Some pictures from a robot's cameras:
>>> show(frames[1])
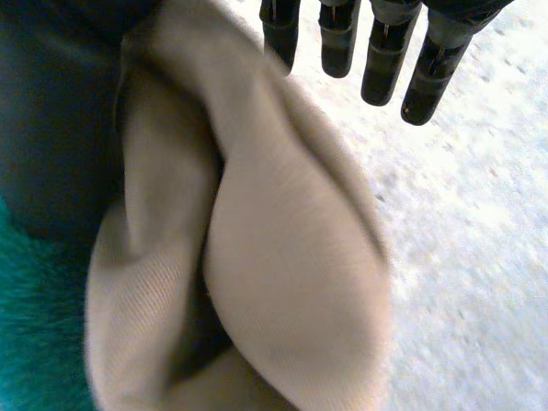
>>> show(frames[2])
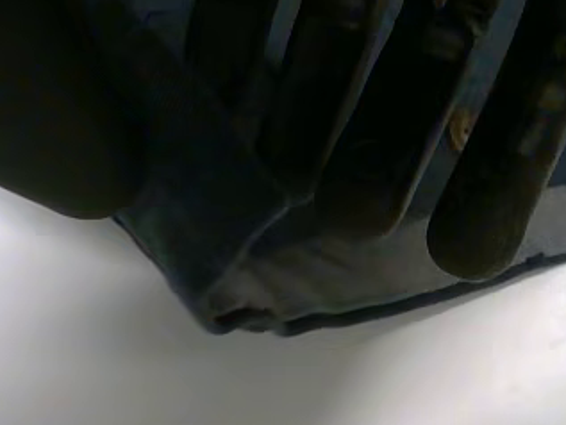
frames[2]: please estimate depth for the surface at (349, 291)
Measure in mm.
209
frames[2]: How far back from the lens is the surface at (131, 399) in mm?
171
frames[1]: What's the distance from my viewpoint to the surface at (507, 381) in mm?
577
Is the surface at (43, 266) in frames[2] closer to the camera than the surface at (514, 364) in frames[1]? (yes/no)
yes
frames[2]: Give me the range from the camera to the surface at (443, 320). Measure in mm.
219
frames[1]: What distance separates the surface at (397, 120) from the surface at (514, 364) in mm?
426
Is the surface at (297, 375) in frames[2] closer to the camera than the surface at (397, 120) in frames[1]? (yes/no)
yes
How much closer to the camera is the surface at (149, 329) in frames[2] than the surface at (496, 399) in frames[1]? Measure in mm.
398
